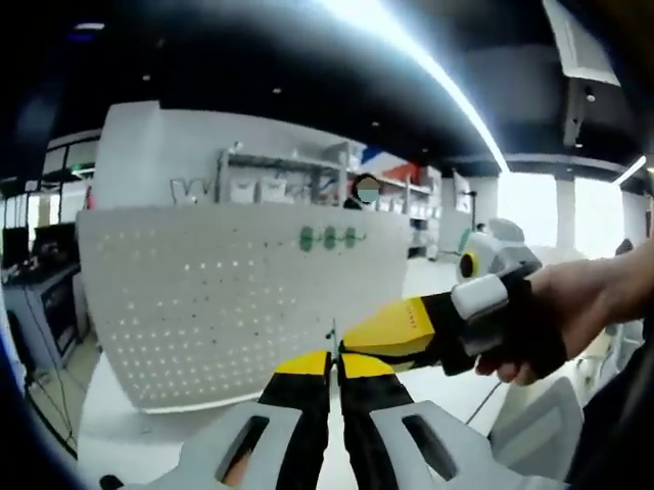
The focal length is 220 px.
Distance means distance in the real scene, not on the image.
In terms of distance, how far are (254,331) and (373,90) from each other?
9.608 feet

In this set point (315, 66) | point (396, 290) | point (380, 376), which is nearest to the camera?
point (380, 376)

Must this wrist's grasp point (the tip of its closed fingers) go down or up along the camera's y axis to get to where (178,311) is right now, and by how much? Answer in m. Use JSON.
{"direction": "down", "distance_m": 0.044}

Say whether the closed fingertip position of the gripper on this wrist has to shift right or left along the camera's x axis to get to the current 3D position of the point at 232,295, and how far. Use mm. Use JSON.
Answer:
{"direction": "left", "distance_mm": 151}

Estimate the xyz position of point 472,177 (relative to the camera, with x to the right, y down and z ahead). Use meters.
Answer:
(3.689, -1.875, 4.533)

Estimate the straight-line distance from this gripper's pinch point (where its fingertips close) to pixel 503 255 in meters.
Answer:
0.141

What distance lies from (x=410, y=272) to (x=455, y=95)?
2.120 meters

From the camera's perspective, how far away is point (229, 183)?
1.954 m

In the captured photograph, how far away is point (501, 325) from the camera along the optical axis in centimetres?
8.6

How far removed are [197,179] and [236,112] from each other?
1067mm

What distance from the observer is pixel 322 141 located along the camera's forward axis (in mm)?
3170

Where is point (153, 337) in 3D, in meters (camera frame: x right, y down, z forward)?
(-0.273, 0.136, 0.232)

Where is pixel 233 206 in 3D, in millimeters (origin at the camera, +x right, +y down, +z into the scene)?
(-143, -63, 295)

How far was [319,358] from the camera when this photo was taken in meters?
0.094

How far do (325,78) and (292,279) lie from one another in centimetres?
256.5

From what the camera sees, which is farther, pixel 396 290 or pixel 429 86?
pixel 429 86

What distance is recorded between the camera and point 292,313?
382 millimetres

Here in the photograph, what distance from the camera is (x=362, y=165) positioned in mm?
3830

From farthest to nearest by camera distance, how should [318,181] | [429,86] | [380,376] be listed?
[318,181] > [429,86] > [380,376]

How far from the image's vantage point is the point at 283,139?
280.5 cm

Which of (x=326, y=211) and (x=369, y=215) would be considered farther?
(x=369, y=215)

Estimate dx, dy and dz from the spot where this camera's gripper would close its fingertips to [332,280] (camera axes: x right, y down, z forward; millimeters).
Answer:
(7, 11, 304)

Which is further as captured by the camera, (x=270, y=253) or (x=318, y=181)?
(x=318, y=181)

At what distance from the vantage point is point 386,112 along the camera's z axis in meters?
2.698

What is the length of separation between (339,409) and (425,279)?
3.744 ft

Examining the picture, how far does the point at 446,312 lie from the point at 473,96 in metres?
3.247

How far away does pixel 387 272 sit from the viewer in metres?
0.534
